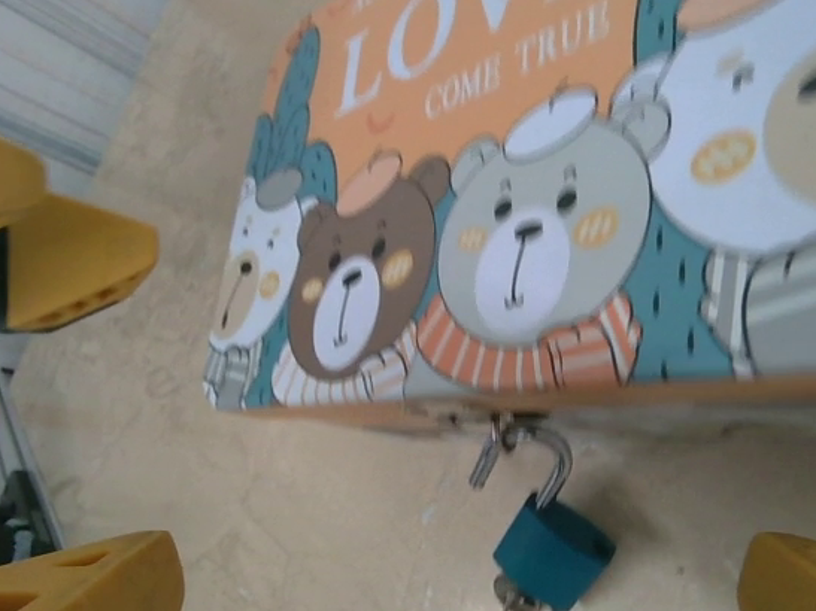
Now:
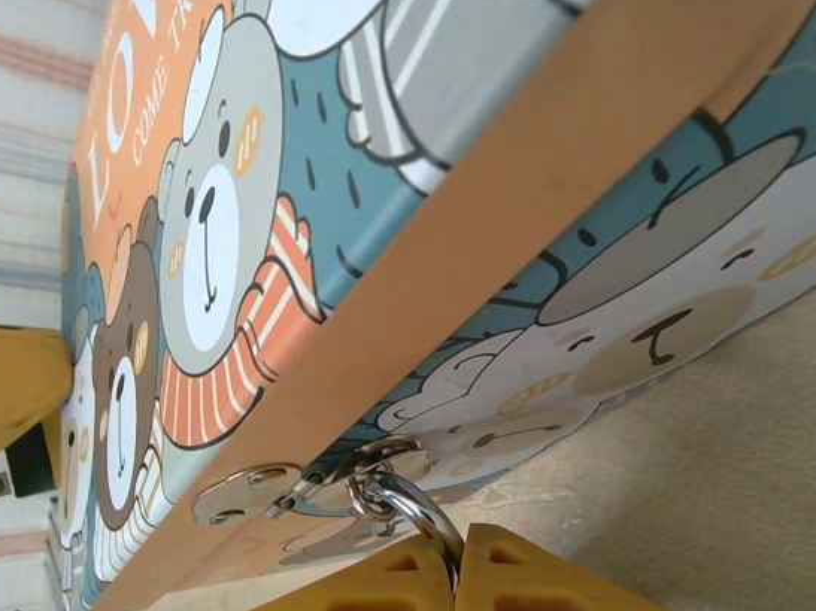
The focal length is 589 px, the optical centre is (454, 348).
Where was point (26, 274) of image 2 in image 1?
[41, 138]
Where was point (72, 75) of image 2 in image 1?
out of view
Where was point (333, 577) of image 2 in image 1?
on the gripper
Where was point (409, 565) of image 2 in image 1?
on the gripper
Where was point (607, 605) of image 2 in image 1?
on the gripper
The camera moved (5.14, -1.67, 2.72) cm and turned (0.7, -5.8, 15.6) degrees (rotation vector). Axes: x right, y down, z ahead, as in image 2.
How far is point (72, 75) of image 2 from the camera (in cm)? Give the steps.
Match in image 1: out of view, so can't triangulate
Estimated depth ≈ 63.4 cm
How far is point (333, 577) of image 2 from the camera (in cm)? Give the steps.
Match in image 1: it moves with the camera, so can't triangulate
Estimated depth ≈ 7.6 cm
